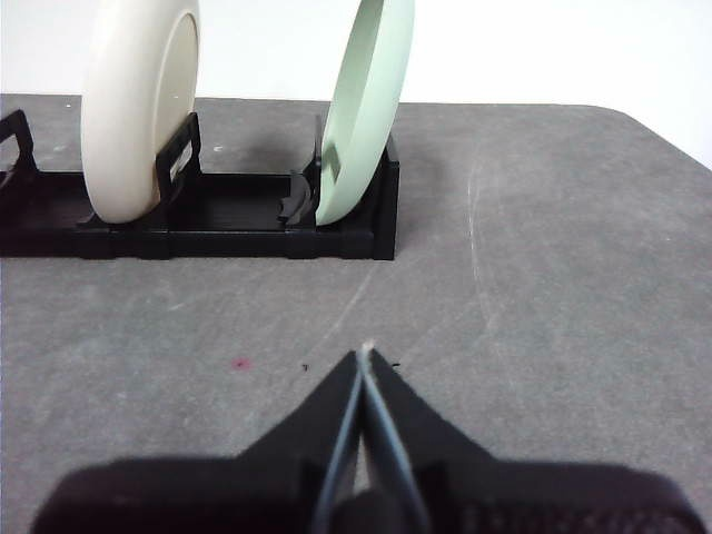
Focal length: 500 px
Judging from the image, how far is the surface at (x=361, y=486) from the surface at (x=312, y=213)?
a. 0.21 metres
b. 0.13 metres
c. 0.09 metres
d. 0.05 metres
a

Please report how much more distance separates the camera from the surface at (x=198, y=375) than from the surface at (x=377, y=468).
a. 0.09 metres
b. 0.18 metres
b

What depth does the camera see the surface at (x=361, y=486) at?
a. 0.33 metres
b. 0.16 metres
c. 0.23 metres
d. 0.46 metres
c

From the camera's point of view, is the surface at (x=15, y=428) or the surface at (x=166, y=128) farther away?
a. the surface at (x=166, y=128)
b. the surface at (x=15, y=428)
a

